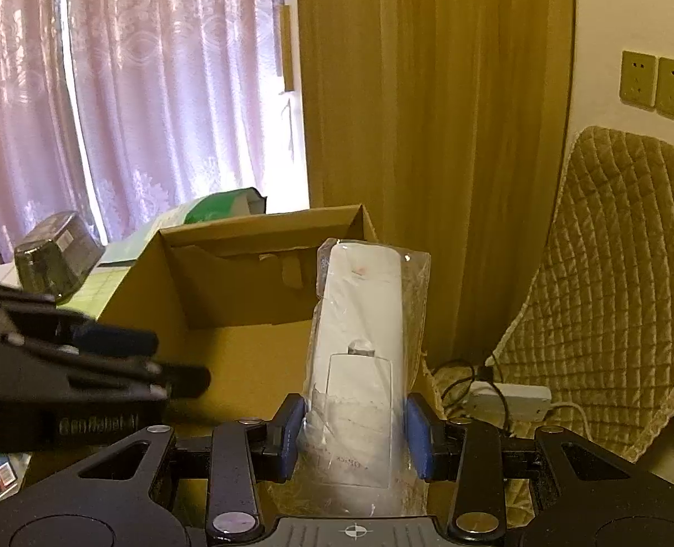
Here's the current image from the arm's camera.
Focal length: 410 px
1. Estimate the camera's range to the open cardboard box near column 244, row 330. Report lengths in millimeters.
442 mm
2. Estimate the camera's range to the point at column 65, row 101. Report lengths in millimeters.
1196 mm
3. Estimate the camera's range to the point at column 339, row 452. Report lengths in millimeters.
119 mm
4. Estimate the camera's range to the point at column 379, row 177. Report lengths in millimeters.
696 mm
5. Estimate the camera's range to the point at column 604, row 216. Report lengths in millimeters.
546 mm
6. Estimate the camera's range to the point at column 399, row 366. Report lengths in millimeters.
140 mm
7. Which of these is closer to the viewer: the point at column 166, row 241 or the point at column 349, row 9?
the point at column 166, row 241
